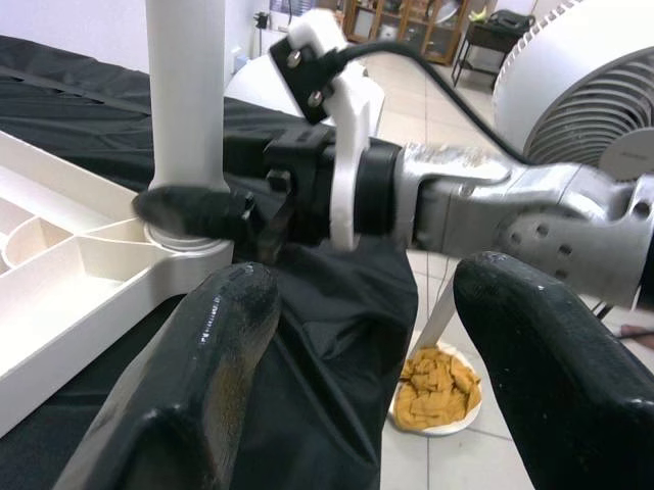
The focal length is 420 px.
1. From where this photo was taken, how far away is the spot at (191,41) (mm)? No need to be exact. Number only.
194
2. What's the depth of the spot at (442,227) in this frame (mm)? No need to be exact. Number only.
213
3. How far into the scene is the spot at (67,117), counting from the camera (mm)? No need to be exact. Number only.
394
